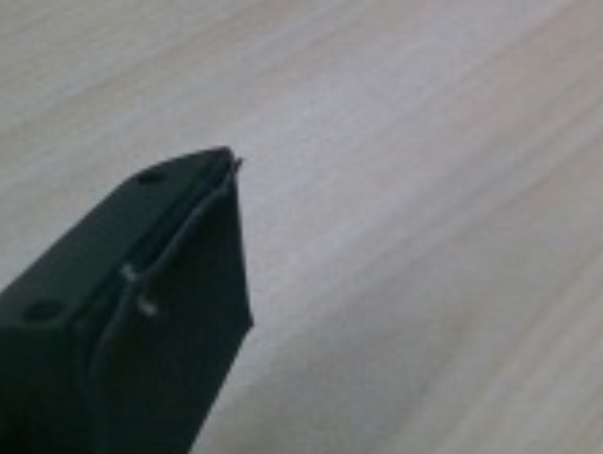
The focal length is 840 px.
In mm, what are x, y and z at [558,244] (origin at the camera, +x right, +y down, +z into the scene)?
(50, 4, 157)

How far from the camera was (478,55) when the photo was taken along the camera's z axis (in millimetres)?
172

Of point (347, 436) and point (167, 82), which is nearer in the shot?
point (347, 436)

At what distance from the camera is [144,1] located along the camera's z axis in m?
0.171

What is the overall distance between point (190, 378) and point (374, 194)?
0.244ft

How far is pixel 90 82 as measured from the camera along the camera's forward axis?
16.3 cm

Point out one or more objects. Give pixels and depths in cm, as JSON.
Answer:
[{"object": "bare worktop", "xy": [524, 5], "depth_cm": 17.8}]

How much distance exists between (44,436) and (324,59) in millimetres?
110

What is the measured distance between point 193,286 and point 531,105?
0.101 metres

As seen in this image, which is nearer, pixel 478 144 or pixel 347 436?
pixel 347 436

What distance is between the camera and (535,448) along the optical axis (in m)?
0.143

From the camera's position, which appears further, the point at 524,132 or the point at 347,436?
the point at 524,132

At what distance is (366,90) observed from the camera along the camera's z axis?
0.547 ft

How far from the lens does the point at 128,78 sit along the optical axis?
0.164 metres

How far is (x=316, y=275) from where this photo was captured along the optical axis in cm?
15.2

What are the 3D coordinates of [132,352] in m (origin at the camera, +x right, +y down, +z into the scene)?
(-0.014, 0.011, 0.080)

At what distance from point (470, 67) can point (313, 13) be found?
0.035m

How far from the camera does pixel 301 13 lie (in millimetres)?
173
